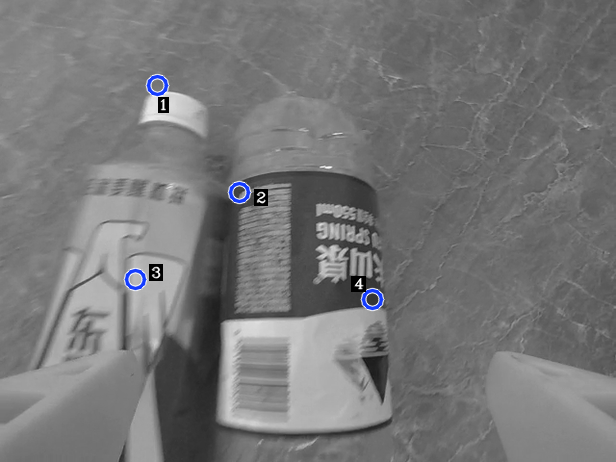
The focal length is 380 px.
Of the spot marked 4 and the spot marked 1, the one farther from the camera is the spot marked 1.
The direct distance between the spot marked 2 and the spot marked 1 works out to 12.9 centimetres.
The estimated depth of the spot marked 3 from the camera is 13.4 centimetres.
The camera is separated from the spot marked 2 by 15.0 centimetres.
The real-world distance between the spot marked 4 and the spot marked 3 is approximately 8.7 centimetres.
